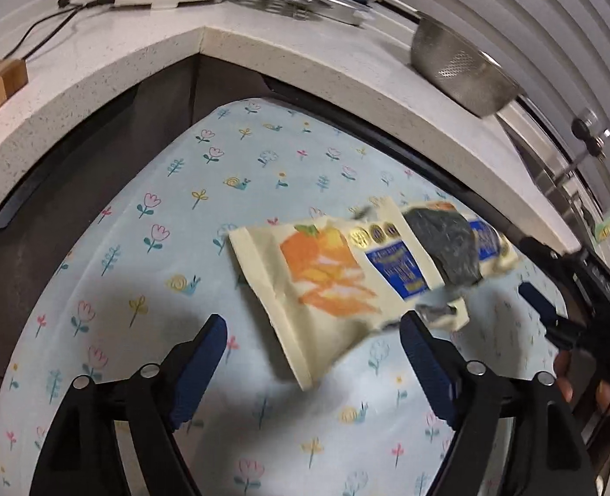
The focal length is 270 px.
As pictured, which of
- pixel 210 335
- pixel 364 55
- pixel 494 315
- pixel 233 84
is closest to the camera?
pixel 210 335

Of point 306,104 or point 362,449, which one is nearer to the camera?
point 362,449

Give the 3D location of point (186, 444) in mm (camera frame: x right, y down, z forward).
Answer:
(-67, 109, 109)

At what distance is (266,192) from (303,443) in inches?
7.40

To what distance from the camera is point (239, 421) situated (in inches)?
4.98

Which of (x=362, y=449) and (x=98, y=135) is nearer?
(x=362, y=449)

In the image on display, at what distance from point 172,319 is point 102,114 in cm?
18.9

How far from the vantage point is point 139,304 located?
0.141 m

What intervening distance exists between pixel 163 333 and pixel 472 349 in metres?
0.251

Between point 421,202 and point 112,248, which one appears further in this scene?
point 421,202

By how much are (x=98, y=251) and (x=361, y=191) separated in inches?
9.22

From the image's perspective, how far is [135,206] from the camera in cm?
17.3

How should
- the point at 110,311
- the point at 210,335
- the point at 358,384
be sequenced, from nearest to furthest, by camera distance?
the point at 210,335 < the point at 110,311 < the point at 358,384

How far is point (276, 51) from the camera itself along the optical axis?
0.235 meters

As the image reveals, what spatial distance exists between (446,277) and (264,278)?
14.3 cm

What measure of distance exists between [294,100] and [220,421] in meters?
0.322

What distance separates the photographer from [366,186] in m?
0.263

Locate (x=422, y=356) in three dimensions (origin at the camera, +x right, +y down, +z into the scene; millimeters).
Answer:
(44, 41, 89)

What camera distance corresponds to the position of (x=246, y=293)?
0.556 feet

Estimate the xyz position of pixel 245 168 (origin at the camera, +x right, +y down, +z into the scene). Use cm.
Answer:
(-5.3, -7.0, 22.6)

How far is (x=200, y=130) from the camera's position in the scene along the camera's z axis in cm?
23.4

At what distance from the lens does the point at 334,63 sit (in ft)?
0.811

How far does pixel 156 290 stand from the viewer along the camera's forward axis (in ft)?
0.491
